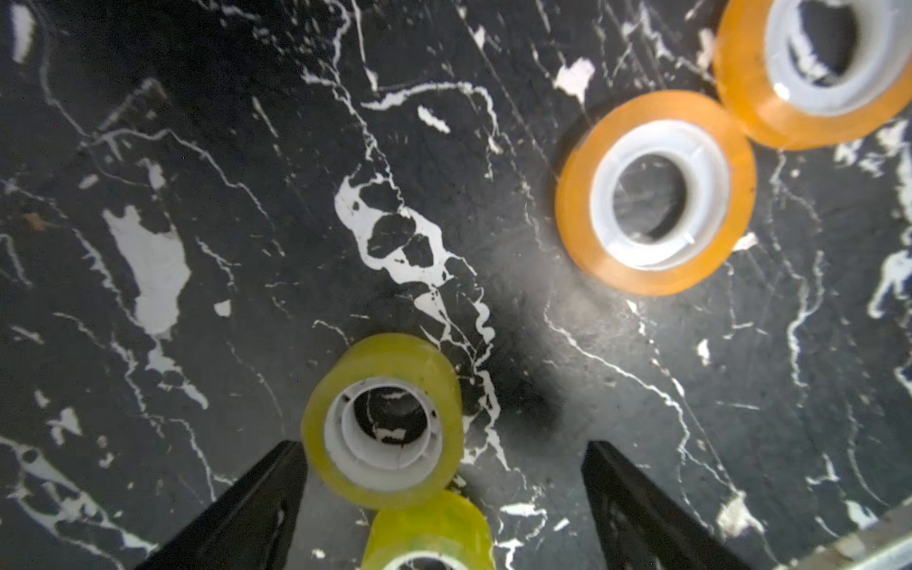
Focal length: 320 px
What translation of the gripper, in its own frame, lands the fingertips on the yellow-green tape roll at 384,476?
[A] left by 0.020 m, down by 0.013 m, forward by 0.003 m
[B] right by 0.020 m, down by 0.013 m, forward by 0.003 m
A
